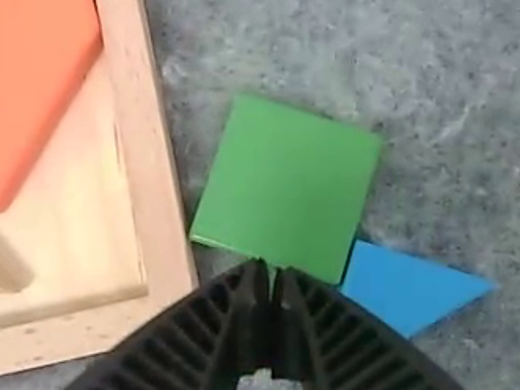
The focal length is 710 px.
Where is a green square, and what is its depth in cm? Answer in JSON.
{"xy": [286, 191], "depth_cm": 16.1}
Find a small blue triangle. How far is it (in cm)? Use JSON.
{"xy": [406, 290], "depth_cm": 16.0}
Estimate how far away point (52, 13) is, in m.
0.163
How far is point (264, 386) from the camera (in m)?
0.163
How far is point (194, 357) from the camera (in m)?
0.102
